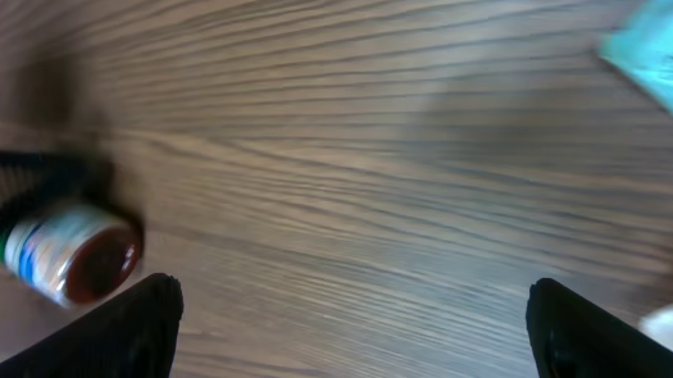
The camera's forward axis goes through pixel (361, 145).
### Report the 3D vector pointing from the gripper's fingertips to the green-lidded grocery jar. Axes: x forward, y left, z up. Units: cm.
18.8, 19.9, -3.7

